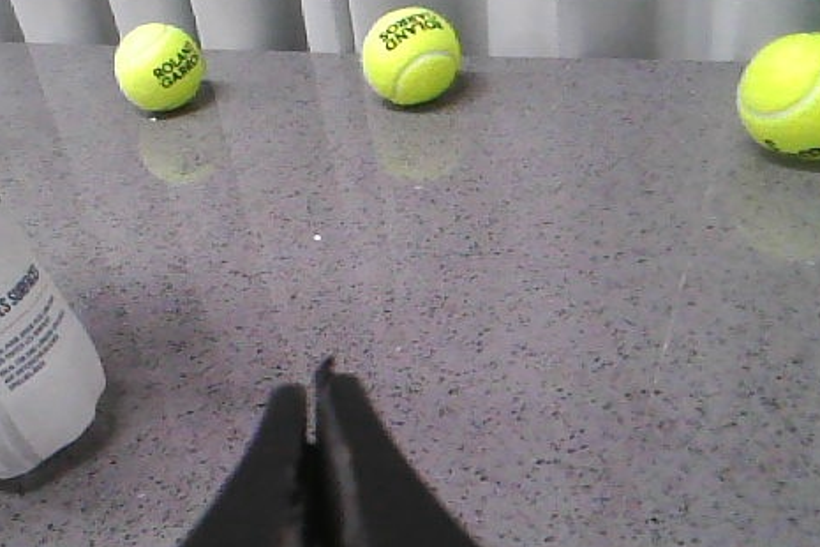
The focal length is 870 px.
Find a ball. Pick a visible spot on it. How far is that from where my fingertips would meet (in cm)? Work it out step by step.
Where the fingertips would meet: pixel (323, 445), depth ≈ 11.7 cm
Ball: pixel (806, 85), depth ≈ 44.2 cm
Forward = object depth - fingertip depth = 44.2 - 11.7 = 32.5 cm
Right of the fingertips ≈ 25.2 cm
Down from the fingertips ≈ -9.3 cm
Total distance = √(forward² + right² + down²) = √(32.5² + 25.2² + (-9.3)²) = 42.2 cm
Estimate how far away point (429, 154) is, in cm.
55.5
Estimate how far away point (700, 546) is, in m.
0.291
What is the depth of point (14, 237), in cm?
32.8
